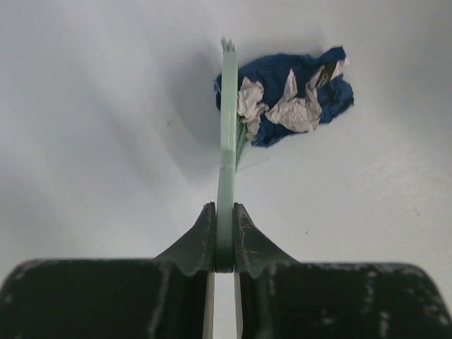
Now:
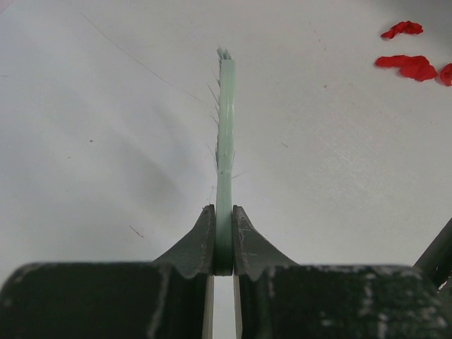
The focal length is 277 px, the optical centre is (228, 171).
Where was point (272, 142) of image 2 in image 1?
[402, 203]
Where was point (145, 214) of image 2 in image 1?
hidden
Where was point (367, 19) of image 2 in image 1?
out of view
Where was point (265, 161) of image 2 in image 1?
[382, 224]
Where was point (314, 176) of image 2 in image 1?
[432, 260]
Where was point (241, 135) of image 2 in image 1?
[367, 183]
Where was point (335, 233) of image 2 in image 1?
hidden
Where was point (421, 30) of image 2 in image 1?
out of view
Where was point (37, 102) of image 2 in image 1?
[99, 41]
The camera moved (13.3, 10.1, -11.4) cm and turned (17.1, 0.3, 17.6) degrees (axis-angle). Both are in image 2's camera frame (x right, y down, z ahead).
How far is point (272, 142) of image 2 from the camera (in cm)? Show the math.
In image 1: (402, 203)
Lens distortion: small
Corrected for the turn = (402, 203) rotated by (-17.1, -0.3, -17.6) degrees = (423, 232)
Disparity in x = 423 − 272 = 151 px
Pixels from centre = 423 − 228 = 195 px
Depth = (focal length × move right − pixels from centre × move ahead) / disparity = (277 × 13.3 − 195 × (-11.4)) / 151 = (3684.1 − (-2223)) / 151 = 5907.1 / 151 = 39.1 cm
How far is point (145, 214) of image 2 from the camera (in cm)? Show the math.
In image 1: hidden, so can't triangulate
Estimated depth ≈ 38.4 cm
